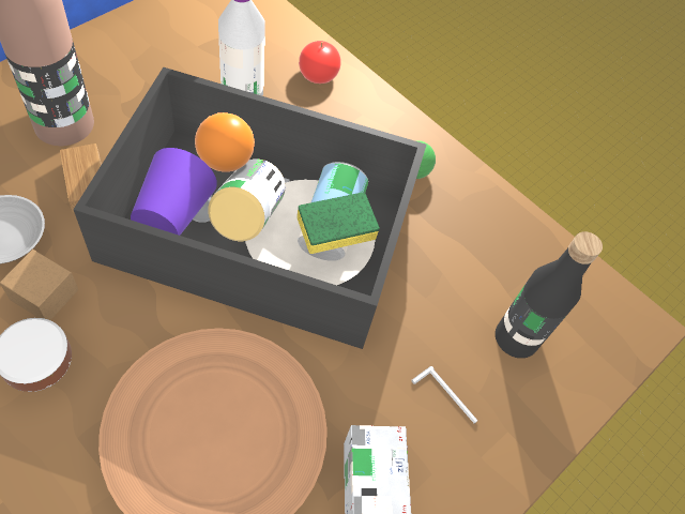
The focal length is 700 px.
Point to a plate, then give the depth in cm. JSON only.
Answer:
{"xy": [213, 428], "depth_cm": 82.8}

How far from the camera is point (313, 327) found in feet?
2.95

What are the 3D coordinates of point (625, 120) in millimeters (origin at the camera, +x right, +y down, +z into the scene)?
(898, -433, 2264)

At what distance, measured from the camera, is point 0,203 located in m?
0.94

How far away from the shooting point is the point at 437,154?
1.10 m

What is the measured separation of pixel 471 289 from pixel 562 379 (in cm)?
16.5

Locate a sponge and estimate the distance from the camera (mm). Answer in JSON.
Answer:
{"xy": [337, 222], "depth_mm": 885}

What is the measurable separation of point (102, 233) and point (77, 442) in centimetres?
25.0

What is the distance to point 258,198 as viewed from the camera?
33.90 inches

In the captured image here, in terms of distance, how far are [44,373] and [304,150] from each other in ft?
1.51

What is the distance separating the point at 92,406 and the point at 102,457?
0.231 feet

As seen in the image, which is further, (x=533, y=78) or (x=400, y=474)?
(x=533, y=78)

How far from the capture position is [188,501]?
779mm

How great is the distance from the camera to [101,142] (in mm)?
1037

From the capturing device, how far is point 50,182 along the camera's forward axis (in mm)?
989

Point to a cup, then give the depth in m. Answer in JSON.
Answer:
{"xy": [173, 191], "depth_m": 0.855}

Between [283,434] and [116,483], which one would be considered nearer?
[116,483]

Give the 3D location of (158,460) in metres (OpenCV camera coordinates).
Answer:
(-0.211, 0.235, 0.800)

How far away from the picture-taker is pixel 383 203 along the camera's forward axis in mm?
1032

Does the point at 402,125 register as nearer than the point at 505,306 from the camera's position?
No

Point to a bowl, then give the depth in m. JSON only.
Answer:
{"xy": [0, 229], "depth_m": 0.935}
